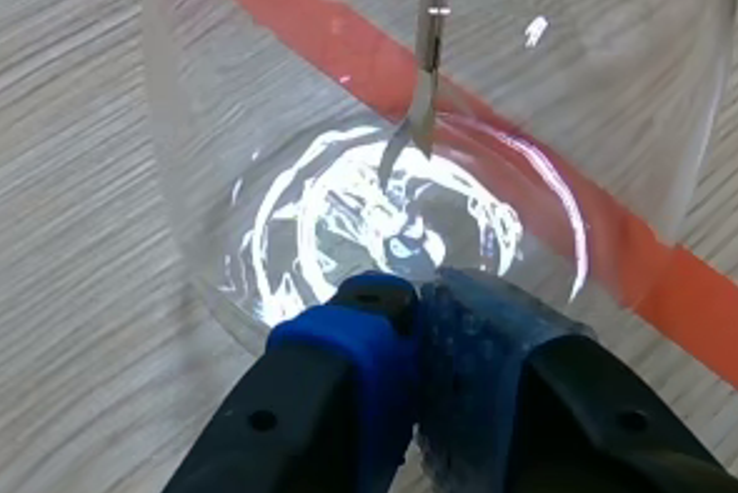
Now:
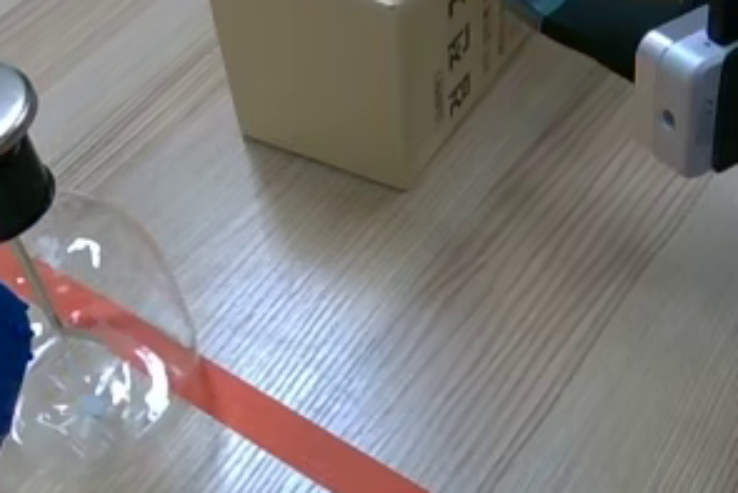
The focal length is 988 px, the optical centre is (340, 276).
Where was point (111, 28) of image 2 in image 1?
out of view
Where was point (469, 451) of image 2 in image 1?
out of view
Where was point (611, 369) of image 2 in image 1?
out of view
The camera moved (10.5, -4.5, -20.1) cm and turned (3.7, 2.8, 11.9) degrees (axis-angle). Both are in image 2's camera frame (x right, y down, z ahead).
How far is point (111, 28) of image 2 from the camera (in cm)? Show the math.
Match in image 1: out of view, so can't triangulate
Depth by eye ≈ 56.1 cm
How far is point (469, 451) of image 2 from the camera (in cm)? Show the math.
Match in image 1: out of view, so can't triangulate
Depth by eye ≈ 36.9 cm
